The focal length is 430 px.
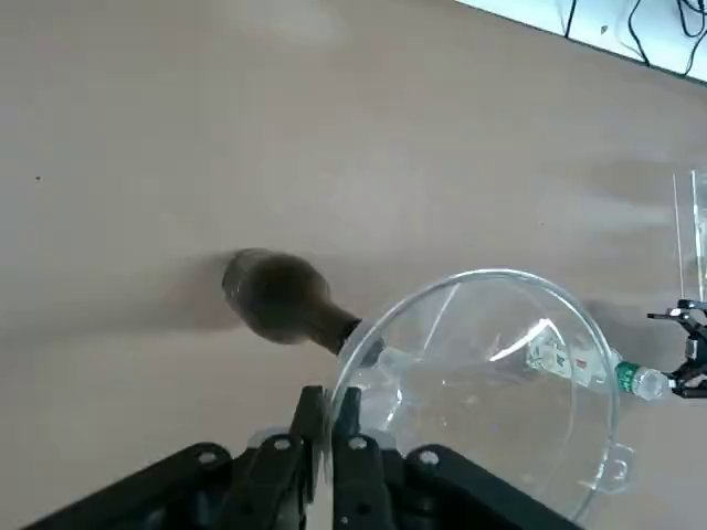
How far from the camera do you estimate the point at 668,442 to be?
36.36 inches

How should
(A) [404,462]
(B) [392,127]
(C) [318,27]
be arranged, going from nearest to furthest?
(A) [404,462] → (C) [318,27] → (B) [392,127]

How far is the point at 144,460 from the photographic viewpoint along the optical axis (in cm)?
48.7

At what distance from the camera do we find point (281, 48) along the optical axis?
50.8 centimetres

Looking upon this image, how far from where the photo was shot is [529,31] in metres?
0.661

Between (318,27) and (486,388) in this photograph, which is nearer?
(486,388)

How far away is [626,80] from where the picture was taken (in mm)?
761

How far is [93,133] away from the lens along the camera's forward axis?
43.8 centimetres

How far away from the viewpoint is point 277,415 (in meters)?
0.549

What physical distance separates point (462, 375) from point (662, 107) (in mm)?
898

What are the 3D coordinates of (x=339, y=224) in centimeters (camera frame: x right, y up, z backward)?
(-2.1, 6.0, -55.9)

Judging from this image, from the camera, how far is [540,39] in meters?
0.672

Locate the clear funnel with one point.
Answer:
(497, 381)

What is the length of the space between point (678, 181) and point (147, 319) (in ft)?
3.227

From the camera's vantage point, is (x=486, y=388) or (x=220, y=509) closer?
(x=220, y=509)

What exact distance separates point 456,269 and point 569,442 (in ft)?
1.558

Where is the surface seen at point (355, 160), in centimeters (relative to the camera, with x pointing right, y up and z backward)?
(0.0, 14.4, -56.0)

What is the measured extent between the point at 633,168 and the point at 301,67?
0.645 meters
